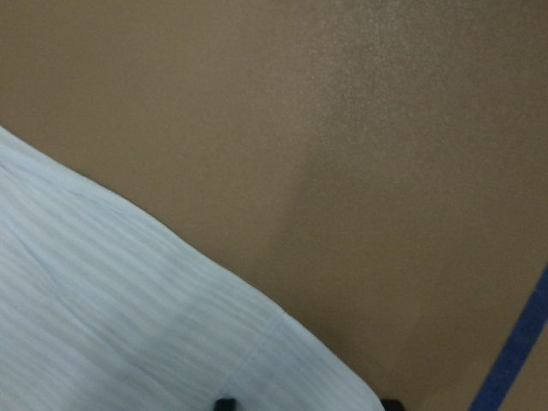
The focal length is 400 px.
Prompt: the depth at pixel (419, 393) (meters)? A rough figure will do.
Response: About 0.15 meters from the camera.

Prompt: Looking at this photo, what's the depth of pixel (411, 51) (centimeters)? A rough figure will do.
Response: 14 centimeters, roughly.

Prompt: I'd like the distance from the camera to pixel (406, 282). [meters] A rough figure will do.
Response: Roughly 0.15 meters from the viewpoint.

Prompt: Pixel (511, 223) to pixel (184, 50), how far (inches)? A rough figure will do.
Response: My estimate is 5 inches.

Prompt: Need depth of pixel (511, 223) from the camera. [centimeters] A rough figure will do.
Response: It's roughly 14 centimeters from the lens.

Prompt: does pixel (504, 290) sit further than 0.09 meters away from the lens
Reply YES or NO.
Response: YES

